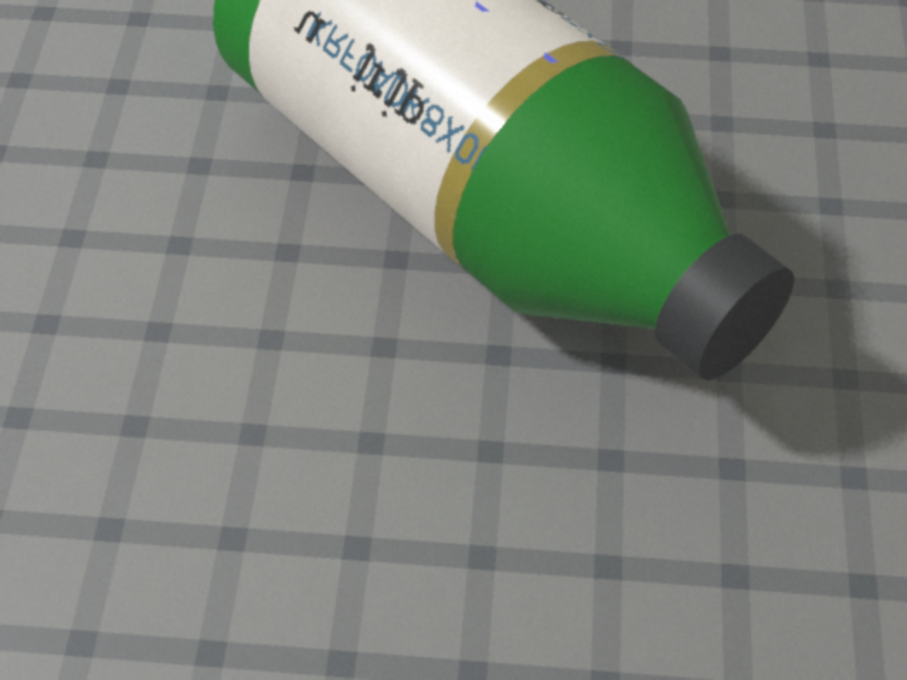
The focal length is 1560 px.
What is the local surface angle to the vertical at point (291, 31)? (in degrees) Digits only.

31

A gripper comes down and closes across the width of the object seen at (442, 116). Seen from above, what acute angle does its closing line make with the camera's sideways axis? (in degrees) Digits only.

42

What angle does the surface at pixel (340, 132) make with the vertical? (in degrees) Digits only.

5

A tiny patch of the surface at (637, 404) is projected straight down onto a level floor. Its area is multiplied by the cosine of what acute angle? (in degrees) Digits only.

0

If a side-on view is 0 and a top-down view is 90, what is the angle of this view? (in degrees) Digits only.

53

